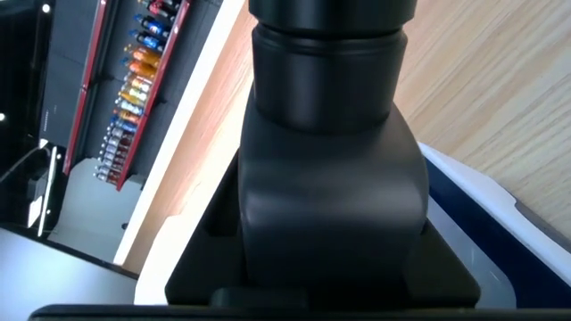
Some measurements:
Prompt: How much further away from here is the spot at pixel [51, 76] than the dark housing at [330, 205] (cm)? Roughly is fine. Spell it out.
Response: One hundred ninety-seven centimetres.

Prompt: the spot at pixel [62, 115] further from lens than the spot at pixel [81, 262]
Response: Yep.

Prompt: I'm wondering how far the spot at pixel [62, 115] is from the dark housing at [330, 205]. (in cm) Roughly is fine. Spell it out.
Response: Two hundred seventy-one centimetres.

